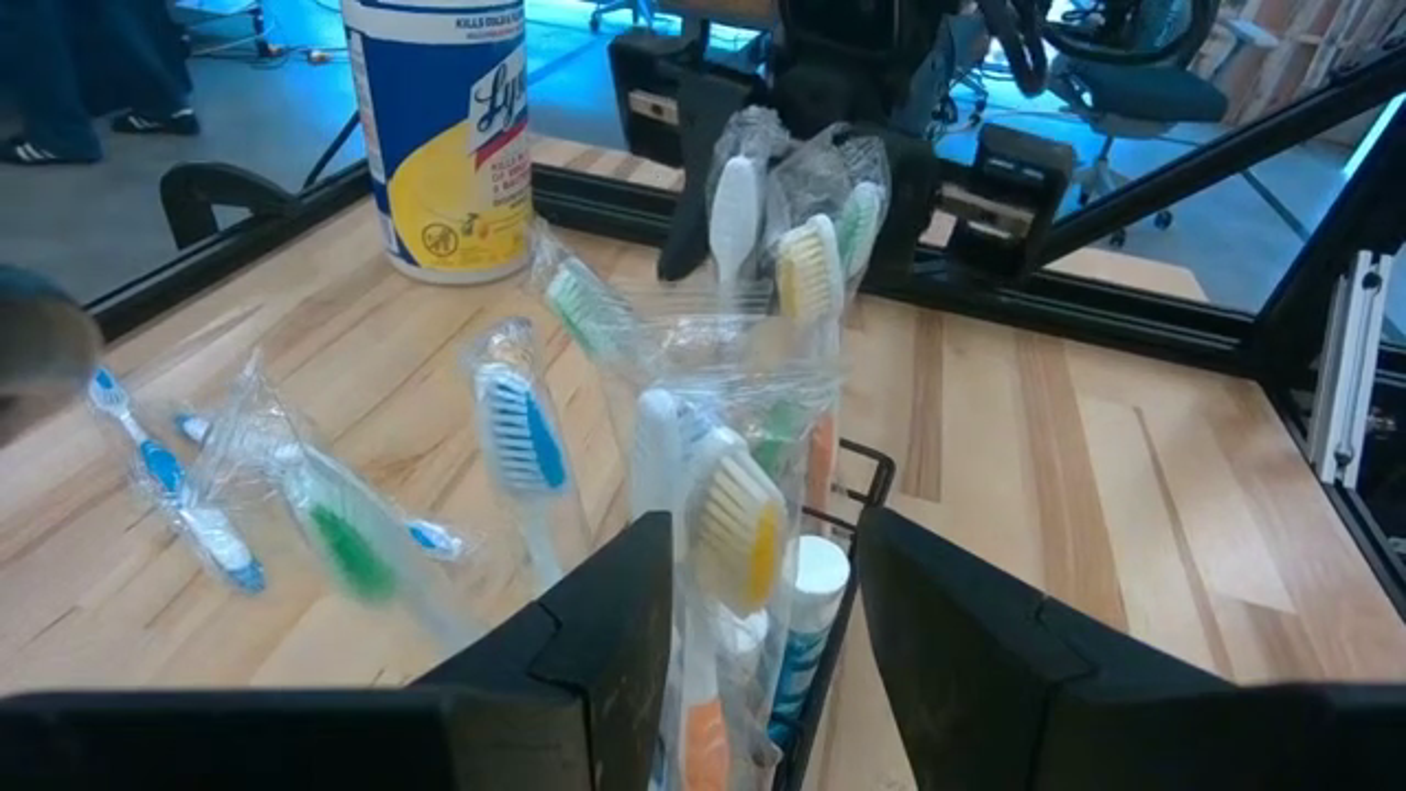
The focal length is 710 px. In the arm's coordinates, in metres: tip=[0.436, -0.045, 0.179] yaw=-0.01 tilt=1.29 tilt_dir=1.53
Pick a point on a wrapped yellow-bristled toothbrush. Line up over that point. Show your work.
Wrapped yellow-bristled toothbrush: at (743, 528)
Going straight down, the gripper lands at: (773, 526)
Error right in the picture: about -0.005 m
Error up in the picture: about 0.000 m
Picture right, in the arm's axes = (cos(yaw), sin(yaw)) = (cos(-0.01), sin(-0.01)) = (1.000, -0.010)
Picture up, in the arm's axes = (-sin(yaw), cos(yaw)) = (0.010, 1.000)
Move = error right * picture right + error up * picture up = -0.005 * (1.000, -0.010) + 0.000 * (0.010, 1.000) = (-0.005, 0.000) m
New position = tip + move = (0.436, -0.045) + (-0.005, 0.000) = (0.431, -0.045) m
Distance to move = sqrt((-0.005)^2 + 0.000^2) = 0.005 m
Lined up before the move (within 0.02 m)? 0.005 < 0.02, so yes
